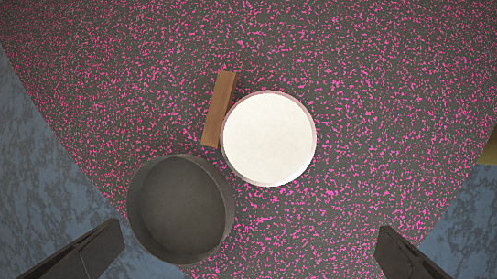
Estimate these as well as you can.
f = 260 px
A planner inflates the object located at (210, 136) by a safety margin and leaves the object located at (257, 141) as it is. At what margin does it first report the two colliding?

0.004 m.

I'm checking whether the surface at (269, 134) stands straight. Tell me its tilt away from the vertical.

90 deg.

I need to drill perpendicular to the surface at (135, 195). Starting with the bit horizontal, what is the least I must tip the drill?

1 deg.

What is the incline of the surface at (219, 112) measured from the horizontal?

0 deg.

